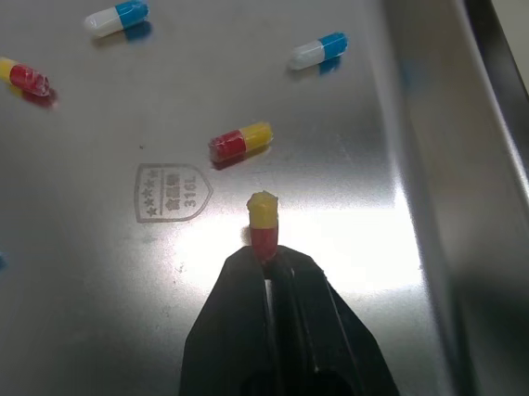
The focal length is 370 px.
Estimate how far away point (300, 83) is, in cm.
13.0
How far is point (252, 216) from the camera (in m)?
0.094
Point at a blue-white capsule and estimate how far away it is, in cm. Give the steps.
Pixel: (329, 46)
Edges: (290, 61), (347, 40)
Span in the image = √((347 - 290)² + (61 - 40)²) = 61 px
Actual span ≈ 2.1 cm
Distance from the camera = focal length · actual span / span in the image = 370 · 2.1 / 61 = 12.7 cm
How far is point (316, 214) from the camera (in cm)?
11.3
